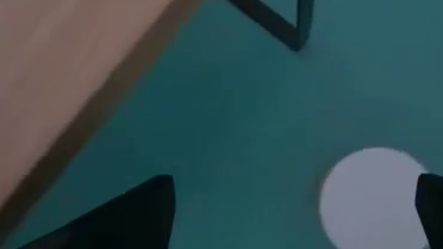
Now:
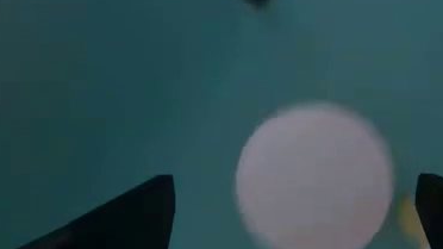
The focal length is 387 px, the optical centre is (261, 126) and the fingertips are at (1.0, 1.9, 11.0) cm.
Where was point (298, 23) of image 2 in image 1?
[337, 67]
